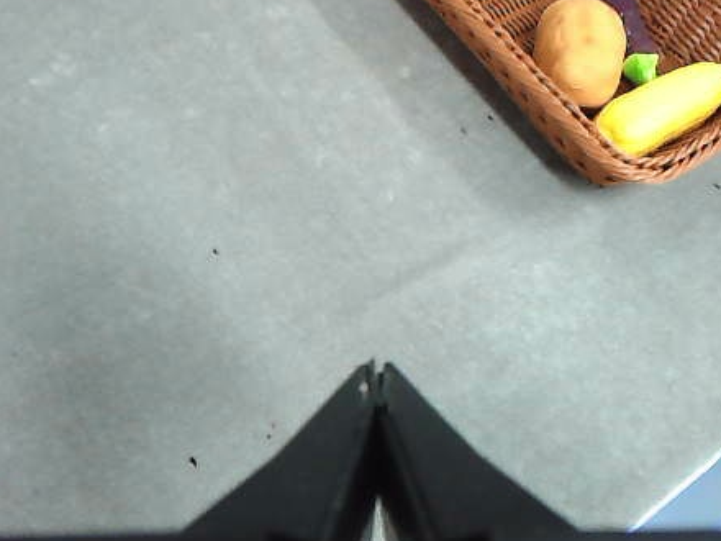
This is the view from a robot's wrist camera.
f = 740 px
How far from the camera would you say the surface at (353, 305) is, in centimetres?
43.4
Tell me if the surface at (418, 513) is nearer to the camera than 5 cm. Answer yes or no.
No.
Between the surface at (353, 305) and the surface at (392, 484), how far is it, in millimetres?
332
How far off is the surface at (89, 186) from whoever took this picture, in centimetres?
44.9
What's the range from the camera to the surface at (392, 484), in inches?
4.0
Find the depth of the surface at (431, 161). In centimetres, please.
48.8
